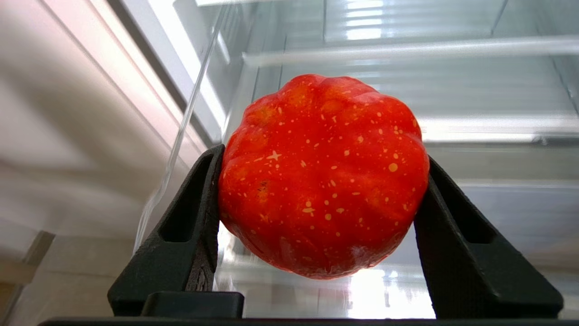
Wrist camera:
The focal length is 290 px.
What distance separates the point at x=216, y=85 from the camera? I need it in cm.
34.0 cm or so.

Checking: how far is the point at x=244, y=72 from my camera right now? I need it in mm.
The camera is 366 mm from the point at x=244, y=72.

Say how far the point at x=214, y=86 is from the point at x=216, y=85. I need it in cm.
Just about 0.2 cm.

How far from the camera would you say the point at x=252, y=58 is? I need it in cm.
35.5 cm, roughly.

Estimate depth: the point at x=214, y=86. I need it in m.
About 0.339 m.

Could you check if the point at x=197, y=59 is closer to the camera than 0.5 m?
Yes.

